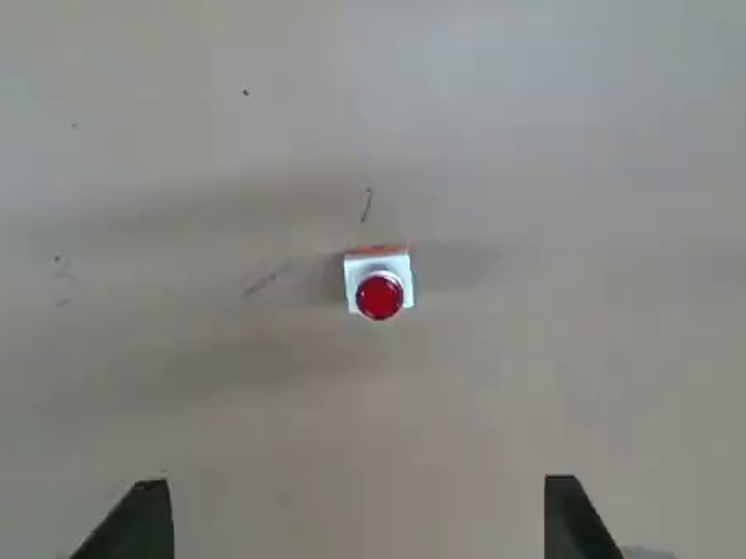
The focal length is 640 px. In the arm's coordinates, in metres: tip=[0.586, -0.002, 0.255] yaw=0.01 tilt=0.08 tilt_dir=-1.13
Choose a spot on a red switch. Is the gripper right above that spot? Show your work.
Red switch: pixel (379, 294)
Where the gripper would land: (372, 305)
Gap right in the picture ≈ 0.003 m
Gap up in the picture ≈ 0.005 m
Picture right, in the arm's axes = (cos(yaw), sin(yaw)) = (cos(0.01), sin(0.01)) = (1.000, 0.010)
Picture up, in the arm's axes = (-sin(yaw), cos(yaw)) = (-0.010, 1.000)
Move = gap right · picture right + gap up · picture up = 0.003 · (1.000, 0.010) + 0.005 · (-0.010, 1.000) = (0.003, 0.005) m
Goal = tip + move = (0.586, -0.002) + (0.003, 0.005) = (0.589, 0.003) m
Distance to move = √(0.003² + 0.005²) = 0.006 m
Lined up (within 0.02 m)? 0.006 < 0.02, so yes
